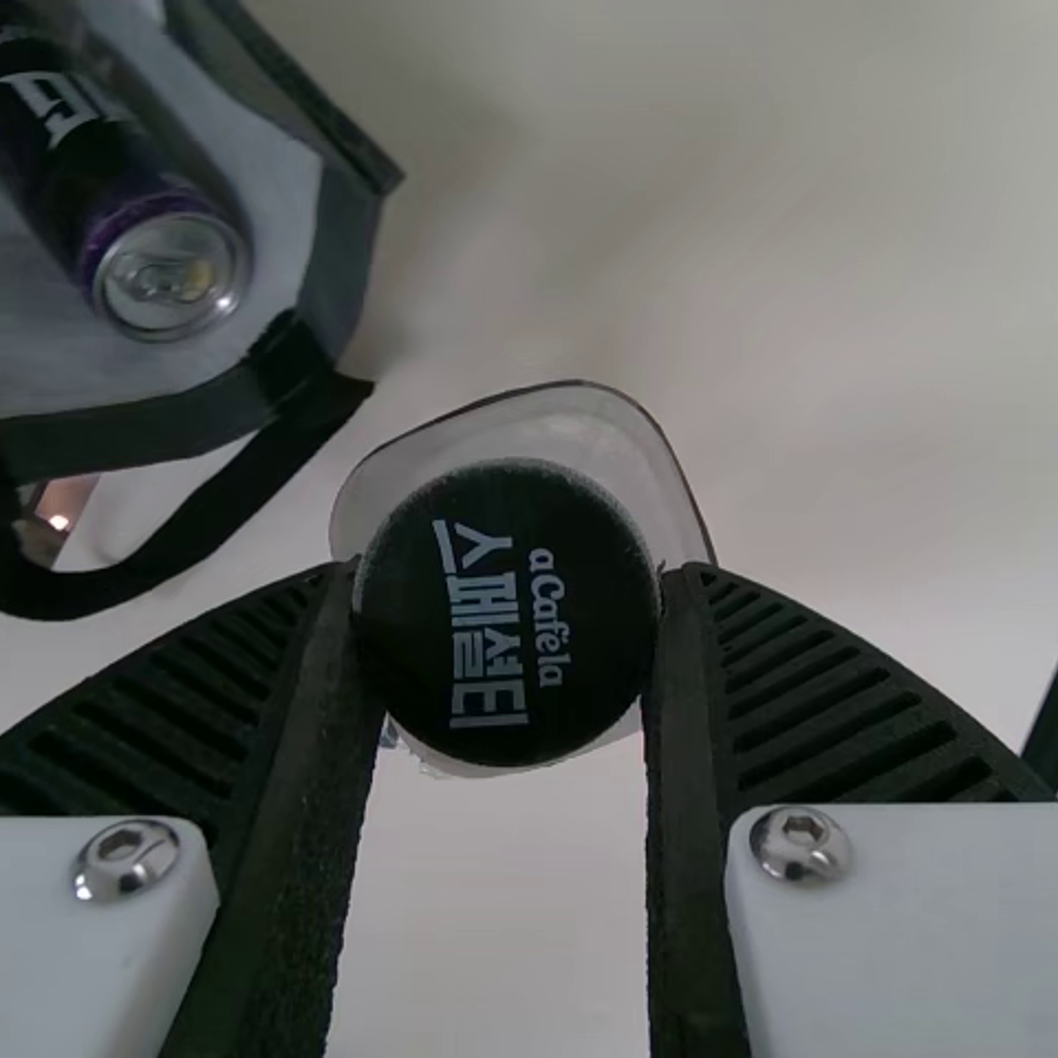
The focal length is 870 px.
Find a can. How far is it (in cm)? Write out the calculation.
Location: (157, 258)
Opposite edges: (25, 215), (132, 116)
Span in pixels = √((132 - 25)² + (215 - 116)²) = 146 px
True span ≈ 5.3 cm
Distance from the camera = focal length × true span / span in pixels = 870 × 5.3 / 146 = 31.6 cm
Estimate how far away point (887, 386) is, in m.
0.339
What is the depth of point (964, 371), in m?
0.336
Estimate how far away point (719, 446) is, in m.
0.343
